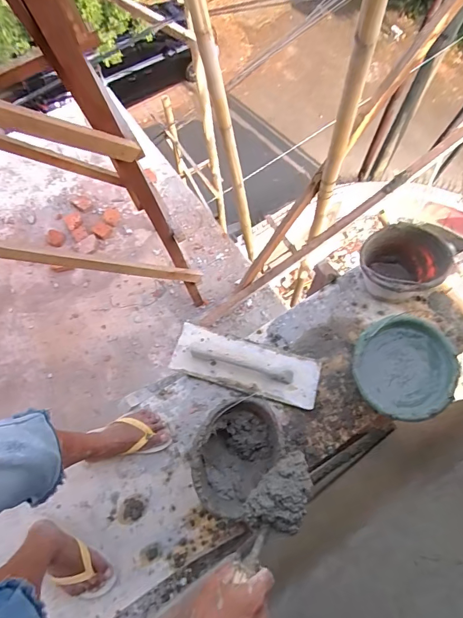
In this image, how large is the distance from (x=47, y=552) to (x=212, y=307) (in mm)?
1559

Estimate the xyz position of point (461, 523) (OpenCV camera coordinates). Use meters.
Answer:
(0.442, 0.409, 0.775)

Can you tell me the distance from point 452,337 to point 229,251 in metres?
1.58

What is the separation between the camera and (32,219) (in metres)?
2.58

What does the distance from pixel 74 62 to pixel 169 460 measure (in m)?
1.04

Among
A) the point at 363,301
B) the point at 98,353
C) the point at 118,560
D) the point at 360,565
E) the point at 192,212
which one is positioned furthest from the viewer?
the point at 192,212

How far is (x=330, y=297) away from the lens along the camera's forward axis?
4.018ft

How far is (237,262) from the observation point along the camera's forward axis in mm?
2500

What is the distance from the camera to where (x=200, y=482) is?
0.93m

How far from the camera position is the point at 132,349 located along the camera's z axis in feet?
7.58

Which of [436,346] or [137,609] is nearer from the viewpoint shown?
[436,346]

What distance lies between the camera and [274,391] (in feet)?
3.69

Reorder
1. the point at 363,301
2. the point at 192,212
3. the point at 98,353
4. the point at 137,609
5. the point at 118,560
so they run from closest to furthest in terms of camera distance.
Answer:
the point at 118,560
the point at 363,301
the point at 137,609
the point at 98,353
the point at 192,212

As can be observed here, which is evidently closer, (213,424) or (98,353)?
(213,424)

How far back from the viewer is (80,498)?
1.06 meters

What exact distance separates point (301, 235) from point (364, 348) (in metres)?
1.81

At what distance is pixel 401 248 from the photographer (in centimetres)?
120.8

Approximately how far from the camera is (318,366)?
1.16 metres

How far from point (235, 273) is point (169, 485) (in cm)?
159.5

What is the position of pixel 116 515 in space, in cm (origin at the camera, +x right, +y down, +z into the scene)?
(-29.3, 52.6, 104.5)

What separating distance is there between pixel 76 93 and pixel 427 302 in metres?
1.20

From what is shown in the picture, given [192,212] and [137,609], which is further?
[192,212]

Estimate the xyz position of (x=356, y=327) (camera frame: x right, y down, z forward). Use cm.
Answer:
(38.3, 5.3, 120.8)
